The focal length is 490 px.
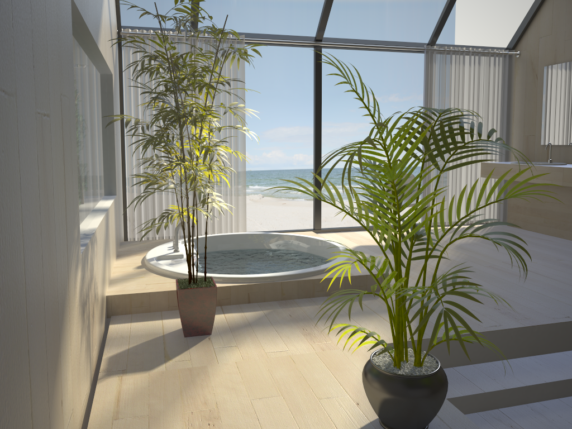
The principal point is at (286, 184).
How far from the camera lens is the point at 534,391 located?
7.96 ft

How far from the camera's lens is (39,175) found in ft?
4.00

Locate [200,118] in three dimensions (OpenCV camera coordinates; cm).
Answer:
(-44, -34, 253)

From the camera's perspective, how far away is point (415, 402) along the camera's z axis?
5.36 ft

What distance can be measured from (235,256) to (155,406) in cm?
245

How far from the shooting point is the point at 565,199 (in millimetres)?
5143

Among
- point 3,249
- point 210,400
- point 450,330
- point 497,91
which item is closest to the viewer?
point 3,249

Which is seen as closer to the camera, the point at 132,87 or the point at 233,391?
the point at 233,391

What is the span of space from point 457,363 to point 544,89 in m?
4.05

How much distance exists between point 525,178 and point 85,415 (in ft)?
15.4

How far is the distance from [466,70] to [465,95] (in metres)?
0.28

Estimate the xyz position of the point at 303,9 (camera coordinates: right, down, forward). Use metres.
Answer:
(0.55, -5.52, 15.54)

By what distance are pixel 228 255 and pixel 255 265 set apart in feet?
1.41

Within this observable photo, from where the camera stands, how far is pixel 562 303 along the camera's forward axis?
3.11 metres

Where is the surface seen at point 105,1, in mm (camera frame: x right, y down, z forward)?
(-1241, -1256, 3396)

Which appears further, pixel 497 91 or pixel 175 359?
pixel 497 91

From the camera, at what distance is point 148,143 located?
238cm

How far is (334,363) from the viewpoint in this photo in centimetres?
228

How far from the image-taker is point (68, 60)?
5.68 ft

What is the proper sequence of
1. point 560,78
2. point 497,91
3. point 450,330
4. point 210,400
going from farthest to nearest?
1. point 497,91
2. point 560,78
3. point 210,400
4. point 450,330

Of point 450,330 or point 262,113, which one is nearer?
point 450,330

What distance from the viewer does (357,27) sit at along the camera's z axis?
51.4ft

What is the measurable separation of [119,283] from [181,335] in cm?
76
